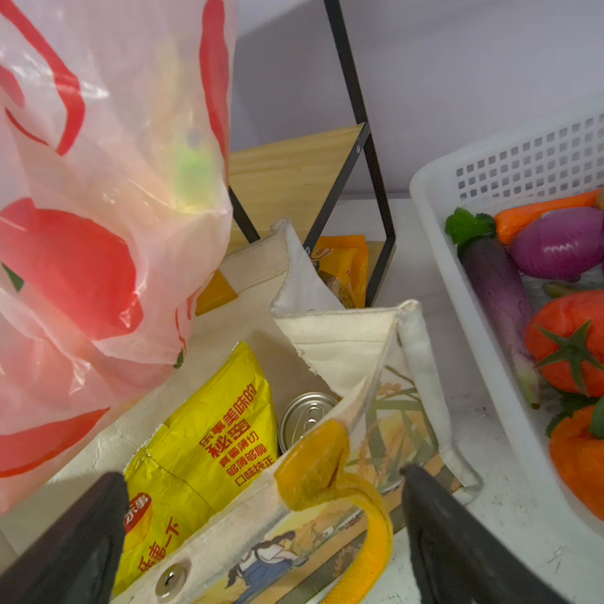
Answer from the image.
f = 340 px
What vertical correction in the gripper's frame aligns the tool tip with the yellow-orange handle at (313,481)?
Down by 0.038 metres
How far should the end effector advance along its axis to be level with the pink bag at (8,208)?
Around 0.041 metres
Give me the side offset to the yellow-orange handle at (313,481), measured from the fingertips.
Right by 0.023 metres
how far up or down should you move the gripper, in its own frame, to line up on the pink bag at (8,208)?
Up by 0.063 metres
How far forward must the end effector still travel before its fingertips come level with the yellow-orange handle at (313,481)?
Around 0.028 metres
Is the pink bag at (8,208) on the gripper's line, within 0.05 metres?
No
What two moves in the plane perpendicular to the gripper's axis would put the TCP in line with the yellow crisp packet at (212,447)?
Left by 0.029 metres / down by 0.105 metres
